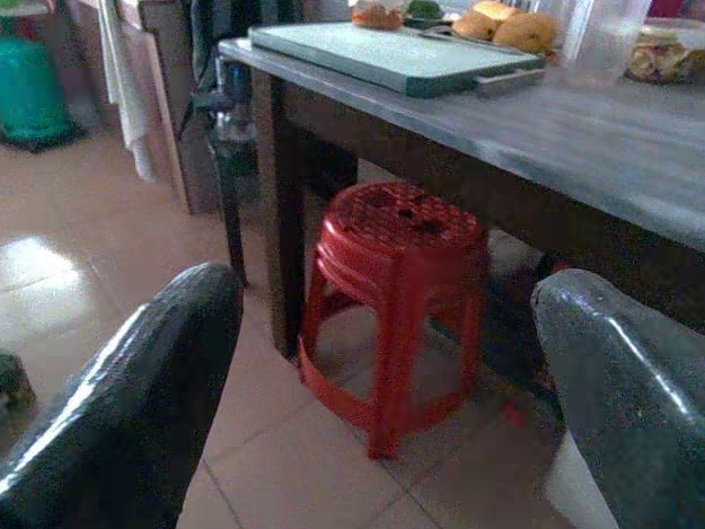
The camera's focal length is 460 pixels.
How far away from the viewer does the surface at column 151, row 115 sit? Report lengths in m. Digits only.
1.515
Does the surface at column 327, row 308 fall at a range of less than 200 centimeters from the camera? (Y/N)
Y
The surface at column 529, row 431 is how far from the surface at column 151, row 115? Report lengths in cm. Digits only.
145.6
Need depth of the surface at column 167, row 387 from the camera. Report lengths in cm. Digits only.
6.7
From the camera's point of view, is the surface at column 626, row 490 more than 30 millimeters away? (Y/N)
Y
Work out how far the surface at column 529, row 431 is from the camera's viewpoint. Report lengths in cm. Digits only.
98.8
